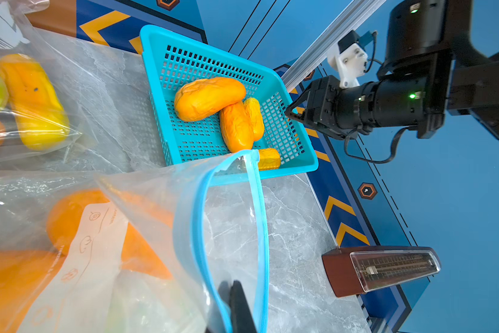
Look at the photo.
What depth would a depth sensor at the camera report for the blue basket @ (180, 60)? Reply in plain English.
Somewhere near 38 cm.

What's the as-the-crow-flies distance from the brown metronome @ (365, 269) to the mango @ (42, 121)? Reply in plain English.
Approximately 61 cm.

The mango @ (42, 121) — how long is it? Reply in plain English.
12 cm or so.

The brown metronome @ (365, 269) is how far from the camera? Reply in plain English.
Somewhere near 45 cm.

